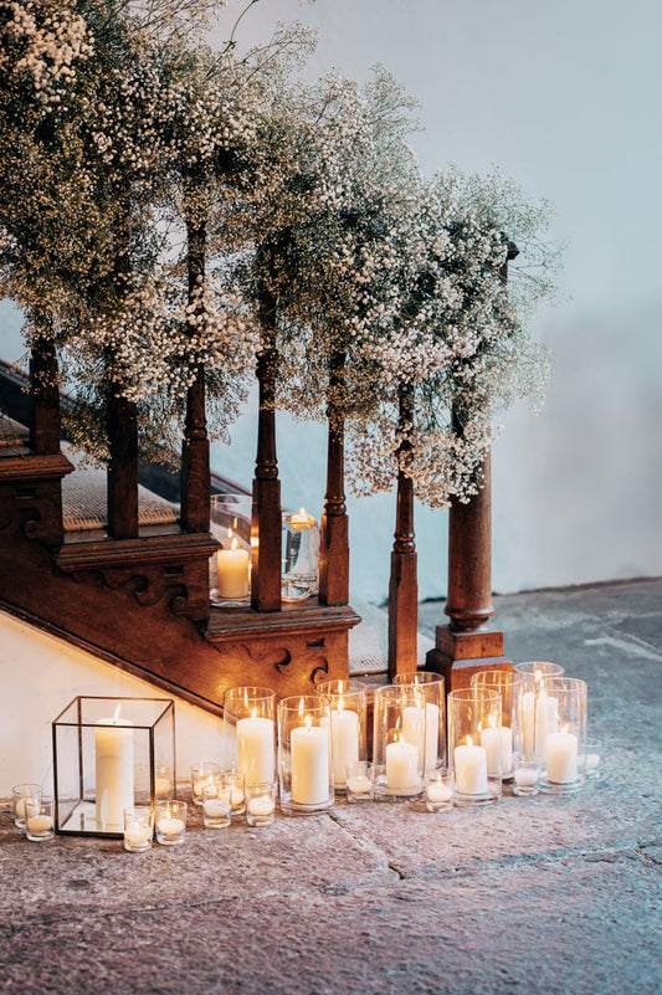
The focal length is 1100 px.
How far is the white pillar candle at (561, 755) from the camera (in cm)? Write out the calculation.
Opposite edges: (561, 731), (561, 785)
Physical span ~ 11.6 cm
Apparent span = 785 - 731 = 54 px
Depth = focal length * physical span / apparent span = 1100 * 11.6 / 54 = 236.3 cm
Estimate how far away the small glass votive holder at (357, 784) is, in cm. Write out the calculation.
Opposite edges: (359, 761), (360, 801)
Physical span ~ 8.4 cm
Apparent span = sqrt((360 - 359)**2 + (801 - 761)**2) = 40 px
Depth = focal length * physical span / apparent span = 1100 * 8.4 / 40 = 231.0 cm
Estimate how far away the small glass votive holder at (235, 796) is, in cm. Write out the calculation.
Opposite edges: (229, 769), (242, 815)
Physical span ~ 9.8 cm
Apparent span = sqrt((242 - 229)**2 + (815 - 769)**2) = 48 px
Depth = focal length * physical span / apparent span = 1100 * 9.8 / 48 = 224.6 cm
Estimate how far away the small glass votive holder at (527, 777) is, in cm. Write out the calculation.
Opposite edges: (522, 754), (520, 796)
Physical span ~ 9.0 cm
Apparent span = sqrt((522 - 520)**2 + (796 - 754)**2) = 42 px
Depth = focal length * physical span / apparent span = 1100 * 9.0 / 42 = 235.7 cm
